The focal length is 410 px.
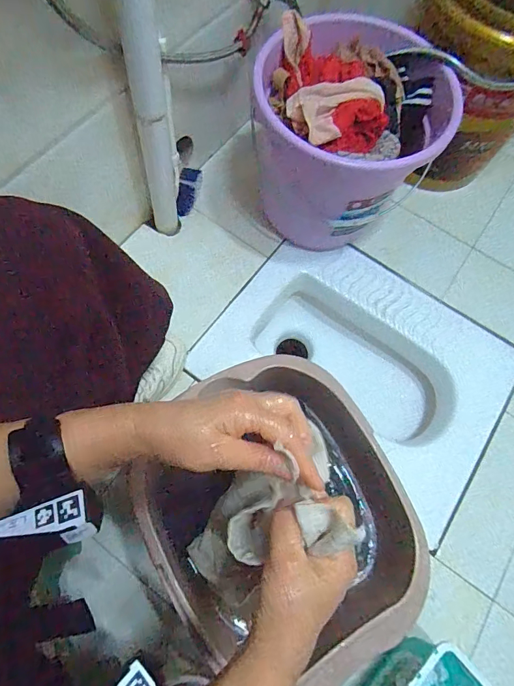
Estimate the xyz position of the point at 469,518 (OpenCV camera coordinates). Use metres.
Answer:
(0.370, 0.304, 0.733)

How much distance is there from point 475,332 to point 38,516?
0.84 m

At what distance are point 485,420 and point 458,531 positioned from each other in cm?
20.8

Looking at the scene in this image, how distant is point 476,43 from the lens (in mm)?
676

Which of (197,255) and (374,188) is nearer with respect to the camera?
(374,188)

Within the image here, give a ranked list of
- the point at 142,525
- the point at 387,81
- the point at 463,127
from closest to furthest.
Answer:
the point at 142,525
the point at 387,81
the point at 463,127

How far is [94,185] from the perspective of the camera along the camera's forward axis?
70.1 cm

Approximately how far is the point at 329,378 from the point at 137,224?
538 mm

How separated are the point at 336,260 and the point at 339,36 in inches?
16.06

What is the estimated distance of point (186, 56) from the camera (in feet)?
2.11

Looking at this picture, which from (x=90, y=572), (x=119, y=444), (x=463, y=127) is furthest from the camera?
(x=463, y=127)

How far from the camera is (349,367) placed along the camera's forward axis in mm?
949

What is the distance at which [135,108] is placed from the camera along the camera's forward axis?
0.60m

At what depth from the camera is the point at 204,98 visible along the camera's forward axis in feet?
2.60

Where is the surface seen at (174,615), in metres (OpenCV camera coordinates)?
(-0.123, 0.404, 0.610)

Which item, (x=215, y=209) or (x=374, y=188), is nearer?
(x=374, y=188)

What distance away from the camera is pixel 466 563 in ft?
2.31

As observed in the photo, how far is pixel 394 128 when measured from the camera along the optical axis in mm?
697

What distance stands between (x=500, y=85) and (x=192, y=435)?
31.65 inches

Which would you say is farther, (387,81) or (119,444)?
(387,81)

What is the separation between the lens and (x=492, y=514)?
0.74 metres

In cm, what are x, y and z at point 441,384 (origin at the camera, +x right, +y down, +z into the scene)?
(36.5, 8.1, 82.5)

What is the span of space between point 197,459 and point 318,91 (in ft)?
2.01
